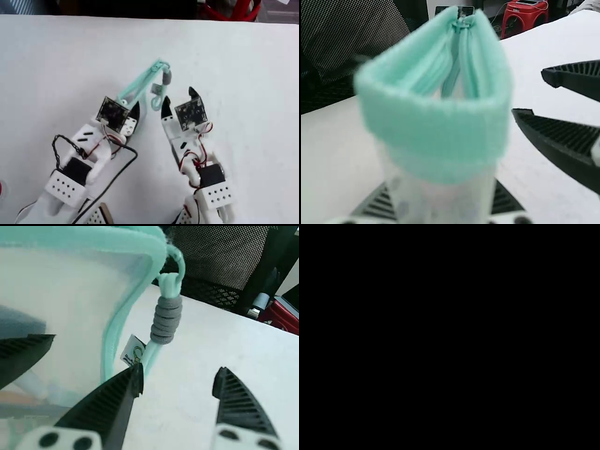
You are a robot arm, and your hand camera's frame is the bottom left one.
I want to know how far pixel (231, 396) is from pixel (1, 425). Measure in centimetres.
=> 22.3 cm.
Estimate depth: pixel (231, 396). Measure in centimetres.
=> 10.0 cm.
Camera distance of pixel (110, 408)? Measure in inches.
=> 3.6 in.
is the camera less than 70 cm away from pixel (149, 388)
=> Yep.
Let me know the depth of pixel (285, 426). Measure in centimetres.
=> 27.0 cm.
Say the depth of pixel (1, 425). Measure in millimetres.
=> 206 mm.
